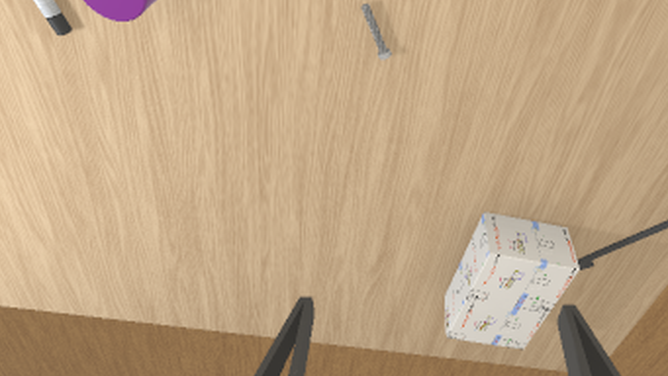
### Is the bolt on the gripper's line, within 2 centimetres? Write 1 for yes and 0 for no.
0

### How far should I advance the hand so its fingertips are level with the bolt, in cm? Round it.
25

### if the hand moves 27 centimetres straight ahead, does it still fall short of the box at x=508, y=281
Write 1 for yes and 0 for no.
0

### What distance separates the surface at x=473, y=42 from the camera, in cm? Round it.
36

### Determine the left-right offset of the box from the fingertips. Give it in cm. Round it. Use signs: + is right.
8

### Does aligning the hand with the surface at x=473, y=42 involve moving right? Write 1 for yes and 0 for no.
1

